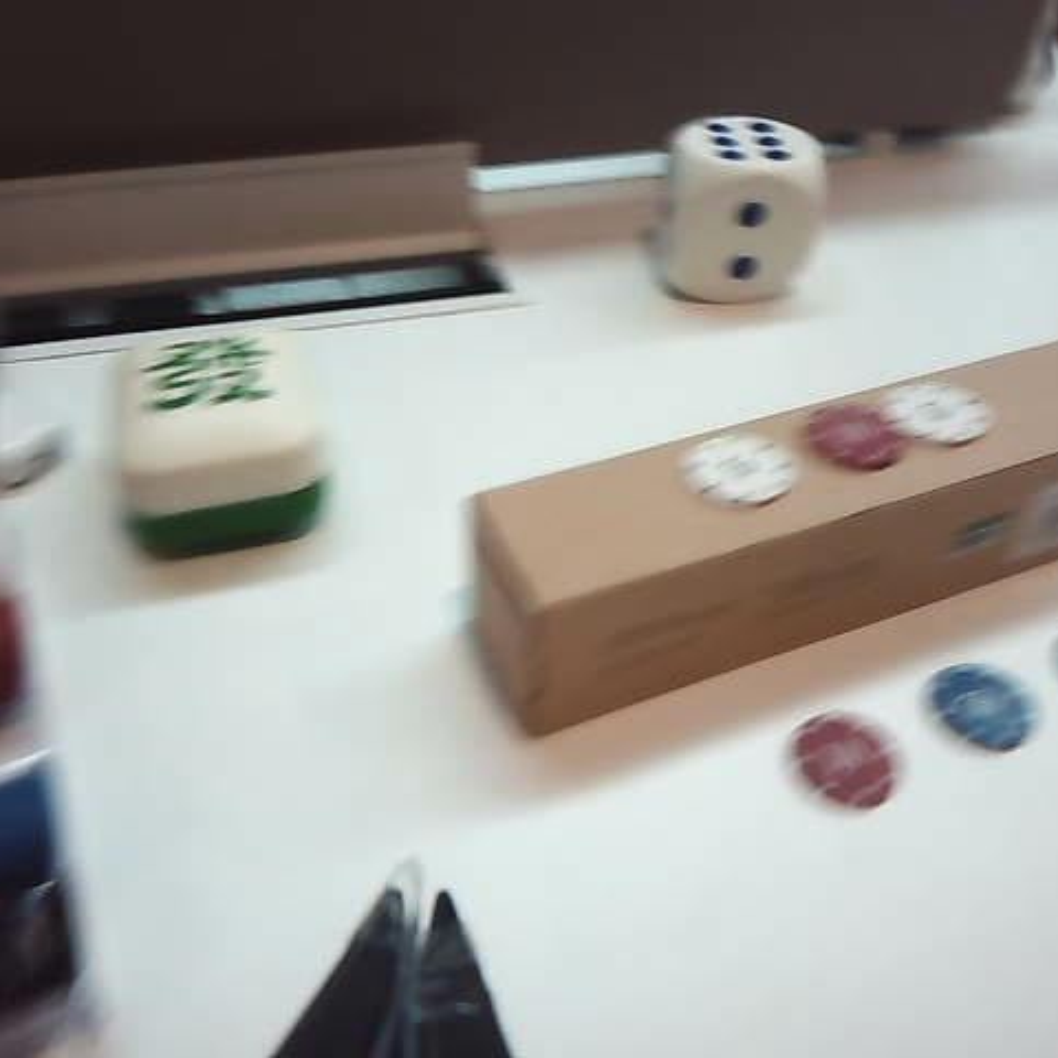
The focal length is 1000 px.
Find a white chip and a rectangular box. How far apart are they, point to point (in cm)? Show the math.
White chip: at (735, 468), depth ~ 37.1 cm
Rectangular box: at (627, 589), depth ~ 33.3 cm
Gap in the image plane ~ 6.2 cm
Depth gap = 37.1 - 33.3 = 3.8 cm
Straight-line distance = sqrt(gap in the image plane**2 + depth gap**2) = sqrt(6.2**2 + 3.8**2) = 7.3 cm
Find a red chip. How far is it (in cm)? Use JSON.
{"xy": [840, 754], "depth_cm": 36.2}
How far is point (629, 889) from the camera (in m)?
0.326
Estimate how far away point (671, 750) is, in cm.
36.3
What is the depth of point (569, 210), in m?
0.679
